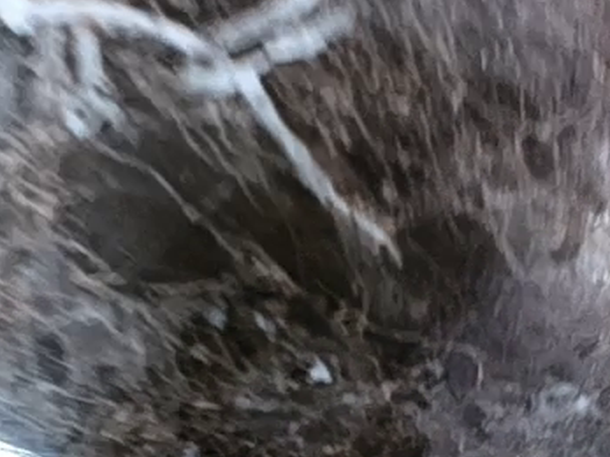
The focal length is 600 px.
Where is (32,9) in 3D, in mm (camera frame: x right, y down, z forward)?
(-52, -43, 103)

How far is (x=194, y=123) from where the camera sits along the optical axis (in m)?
0.108

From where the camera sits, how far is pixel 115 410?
0.107 metres

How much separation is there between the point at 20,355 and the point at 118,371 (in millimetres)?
20

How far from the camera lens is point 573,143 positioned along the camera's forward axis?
0.118 m

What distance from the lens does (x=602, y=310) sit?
4.72 inches

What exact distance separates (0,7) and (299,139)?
0.212 ft

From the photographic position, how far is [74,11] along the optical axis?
0.343ft

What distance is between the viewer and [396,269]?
0.114 m

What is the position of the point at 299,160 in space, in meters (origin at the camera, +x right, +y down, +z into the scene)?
(-0.001, -0.012, 0.111)

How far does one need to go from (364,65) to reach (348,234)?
3.2 cm

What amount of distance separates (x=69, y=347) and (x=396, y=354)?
0.206 feet

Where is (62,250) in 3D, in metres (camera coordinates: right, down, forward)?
(-0.045, 0.004, 0.105)

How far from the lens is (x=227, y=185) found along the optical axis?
109mm

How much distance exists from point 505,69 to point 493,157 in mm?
19

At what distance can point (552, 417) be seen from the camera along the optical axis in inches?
4.68

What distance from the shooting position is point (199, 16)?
108 millimetres
